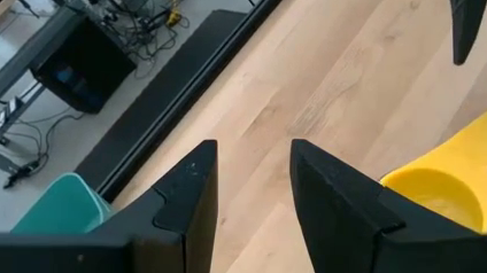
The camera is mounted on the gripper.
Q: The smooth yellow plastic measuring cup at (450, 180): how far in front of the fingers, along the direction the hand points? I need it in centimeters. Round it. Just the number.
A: 10
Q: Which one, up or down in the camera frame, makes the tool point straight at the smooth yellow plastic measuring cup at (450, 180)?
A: down
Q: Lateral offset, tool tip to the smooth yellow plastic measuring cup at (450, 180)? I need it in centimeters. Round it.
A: 14 right
